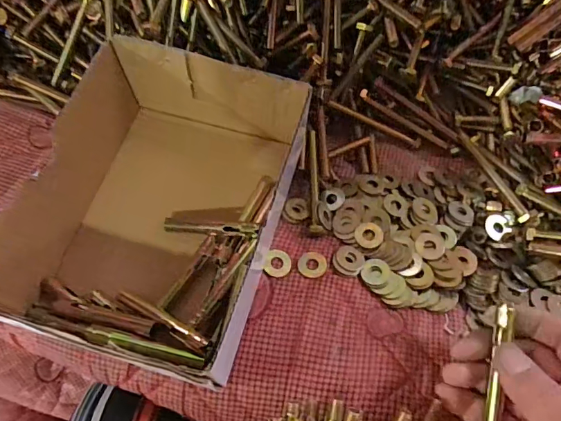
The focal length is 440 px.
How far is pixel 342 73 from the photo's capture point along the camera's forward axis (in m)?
0.370

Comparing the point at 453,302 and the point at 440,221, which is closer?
the point at 453,302

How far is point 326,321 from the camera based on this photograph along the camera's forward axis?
0.900 ft

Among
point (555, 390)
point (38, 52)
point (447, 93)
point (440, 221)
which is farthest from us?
point (447, 93)

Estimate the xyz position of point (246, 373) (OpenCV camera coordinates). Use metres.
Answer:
(-0.020, 0.097, 0.263)

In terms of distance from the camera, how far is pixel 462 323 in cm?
28.3

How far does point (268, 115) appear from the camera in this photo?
0.308 metres

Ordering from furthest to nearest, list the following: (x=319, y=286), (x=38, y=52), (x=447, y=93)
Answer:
(x=447, y=93) → (x=38, y=52) → (x=319, y=286)

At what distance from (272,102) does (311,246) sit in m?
0.102

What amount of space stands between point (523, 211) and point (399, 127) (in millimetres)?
115

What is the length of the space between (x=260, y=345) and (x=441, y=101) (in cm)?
27.0

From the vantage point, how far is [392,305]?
28.6cm

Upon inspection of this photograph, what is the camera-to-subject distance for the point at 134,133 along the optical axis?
332 millimetres

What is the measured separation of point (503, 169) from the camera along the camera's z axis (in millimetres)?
341

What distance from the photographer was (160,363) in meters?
0.201

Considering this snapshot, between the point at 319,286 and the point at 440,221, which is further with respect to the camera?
the point at 440,221

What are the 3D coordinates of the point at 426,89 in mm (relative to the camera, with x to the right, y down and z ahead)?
(127, -105, 383)

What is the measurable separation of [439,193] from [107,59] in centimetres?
25.6

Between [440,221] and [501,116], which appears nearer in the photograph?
[440,221]

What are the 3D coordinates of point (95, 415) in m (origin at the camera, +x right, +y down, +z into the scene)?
(-0.120, 0.132, 0.284)

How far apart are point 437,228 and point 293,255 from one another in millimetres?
105

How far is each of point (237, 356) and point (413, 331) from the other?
0.111 metres

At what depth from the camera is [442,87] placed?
39.3 centimetres
